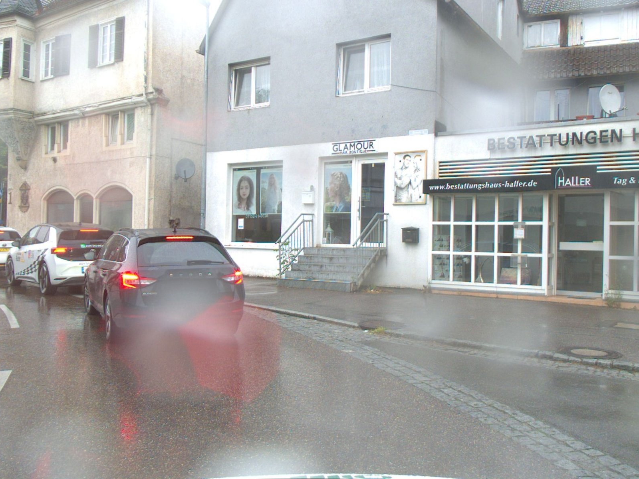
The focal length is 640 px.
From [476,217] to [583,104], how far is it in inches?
436

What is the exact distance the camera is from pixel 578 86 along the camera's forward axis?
23247 millimetres

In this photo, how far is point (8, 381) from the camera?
6577mm

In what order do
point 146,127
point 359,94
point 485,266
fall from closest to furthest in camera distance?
1. point 485,266
2. point 359,94
3. point 146,127

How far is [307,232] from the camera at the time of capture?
58.5 ft

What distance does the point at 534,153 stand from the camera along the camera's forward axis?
1453cm

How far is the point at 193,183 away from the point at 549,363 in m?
17.3

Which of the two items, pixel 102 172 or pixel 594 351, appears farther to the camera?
pixel 102 172

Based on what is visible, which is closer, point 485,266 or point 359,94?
point 485,266

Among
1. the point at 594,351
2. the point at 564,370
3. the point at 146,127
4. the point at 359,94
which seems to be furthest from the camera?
the point at 146,127

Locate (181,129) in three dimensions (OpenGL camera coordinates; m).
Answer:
(-4.88, 3.71, -22.63)

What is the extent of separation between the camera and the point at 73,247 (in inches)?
553

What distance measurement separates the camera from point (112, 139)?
23.4 m

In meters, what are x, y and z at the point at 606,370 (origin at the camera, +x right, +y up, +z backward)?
(3.37, -1.47, -7.65)

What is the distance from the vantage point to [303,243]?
58.6 ft

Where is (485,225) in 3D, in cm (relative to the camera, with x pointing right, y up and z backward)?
(392, 32, -1531)

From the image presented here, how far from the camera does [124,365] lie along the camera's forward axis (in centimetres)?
768

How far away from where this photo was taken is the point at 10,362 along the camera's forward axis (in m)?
7.37

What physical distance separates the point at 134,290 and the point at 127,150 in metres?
15.7

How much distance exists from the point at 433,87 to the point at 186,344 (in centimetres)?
1008

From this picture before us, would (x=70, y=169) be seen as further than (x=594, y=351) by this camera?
Yes

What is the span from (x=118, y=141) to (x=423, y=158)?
11992mm

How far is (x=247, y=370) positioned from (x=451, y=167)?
9.25 meters
